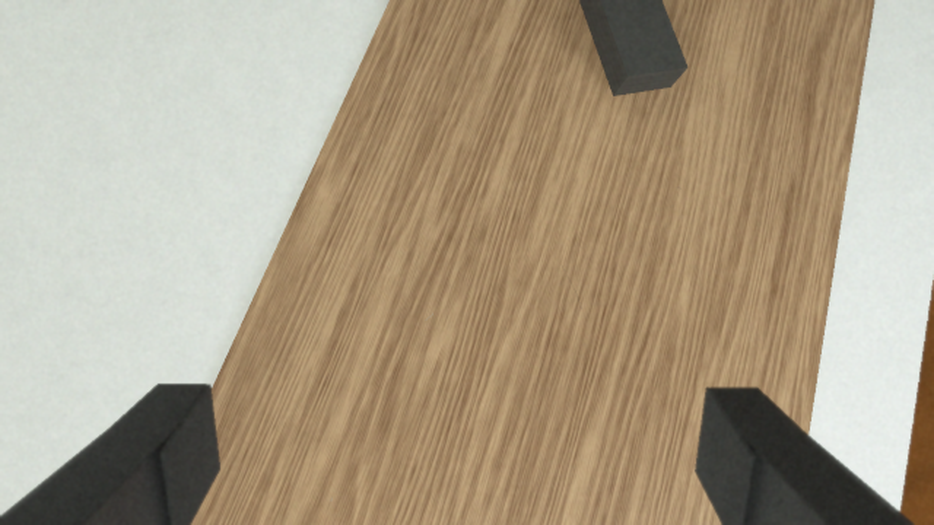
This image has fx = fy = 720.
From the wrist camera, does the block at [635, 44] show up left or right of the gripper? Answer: right
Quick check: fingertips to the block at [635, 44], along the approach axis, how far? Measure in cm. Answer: approximately 27.0 centimeters
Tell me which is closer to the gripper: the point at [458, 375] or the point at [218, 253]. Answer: the point at [458, 375]
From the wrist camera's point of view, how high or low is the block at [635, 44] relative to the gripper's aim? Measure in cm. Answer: 6.1 centimeters up
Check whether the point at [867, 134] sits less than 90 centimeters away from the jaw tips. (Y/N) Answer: Y
